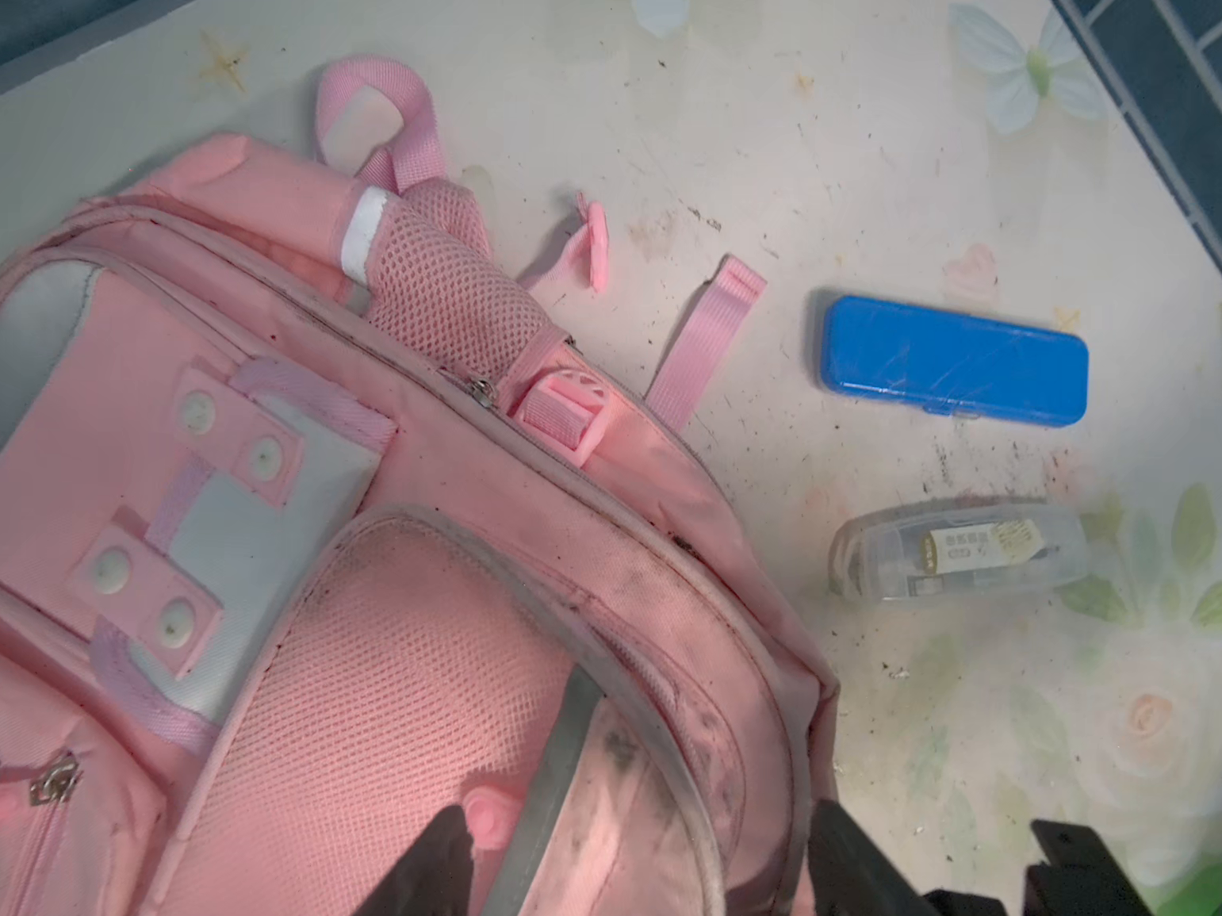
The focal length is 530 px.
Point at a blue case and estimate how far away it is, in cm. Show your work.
Position in the image: (944, 362)
Edges: (946, 414), (964, 314)
Size in the image = √((964 - 946)² + (414 - 314)²) = 102 px
Physical size ≈ 5.4 cm
Distance = focal length × physical size / size in the image = 530 × 5.4 / 102 = 28.1 cm
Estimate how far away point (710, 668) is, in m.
0.18
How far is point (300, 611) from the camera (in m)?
0.18
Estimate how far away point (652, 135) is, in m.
0.30
